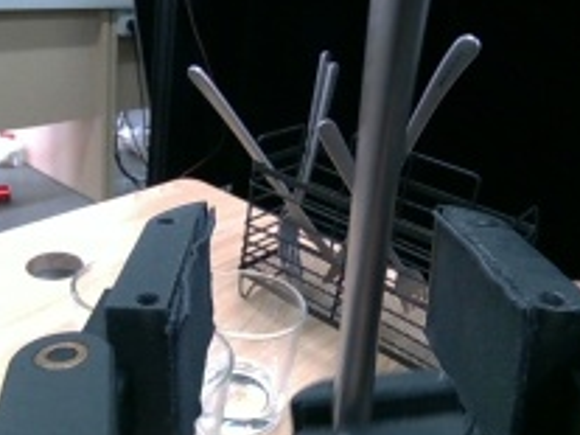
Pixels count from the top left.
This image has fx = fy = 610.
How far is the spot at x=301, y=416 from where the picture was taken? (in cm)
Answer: about 14.4 cm
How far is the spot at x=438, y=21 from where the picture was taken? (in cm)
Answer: about 125.5 cm
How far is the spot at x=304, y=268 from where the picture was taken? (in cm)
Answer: about 53.9 cm
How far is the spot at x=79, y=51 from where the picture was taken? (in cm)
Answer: about 185.6 cm
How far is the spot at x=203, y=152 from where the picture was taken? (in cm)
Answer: about 177.0 cm
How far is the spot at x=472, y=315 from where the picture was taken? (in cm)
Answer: about 8.8 cm
